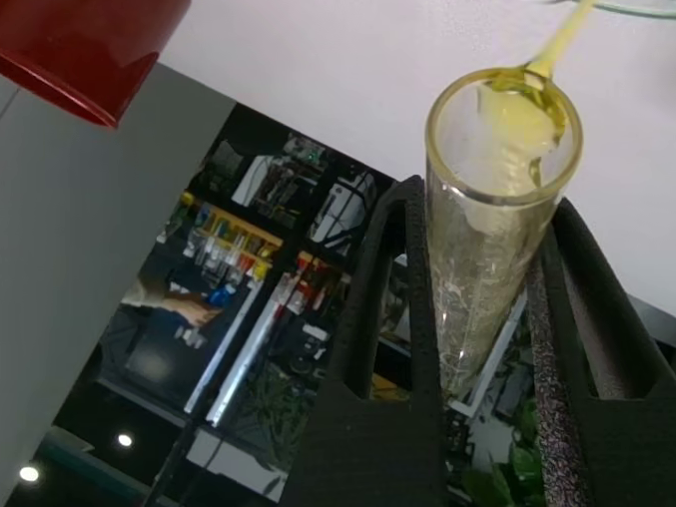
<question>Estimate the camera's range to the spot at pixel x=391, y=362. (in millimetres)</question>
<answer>2841mm.</answer>
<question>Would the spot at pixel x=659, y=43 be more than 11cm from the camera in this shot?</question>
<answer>Yes.</answer>
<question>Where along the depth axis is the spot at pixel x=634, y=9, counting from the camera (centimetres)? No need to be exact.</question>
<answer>11cm.</answer>
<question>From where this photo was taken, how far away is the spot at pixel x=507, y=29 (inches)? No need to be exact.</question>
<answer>9in.</answer>
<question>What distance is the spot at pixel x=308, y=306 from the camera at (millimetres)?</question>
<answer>2304mm.</answer>
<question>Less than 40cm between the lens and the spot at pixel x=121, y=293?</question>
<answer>No.</answer>
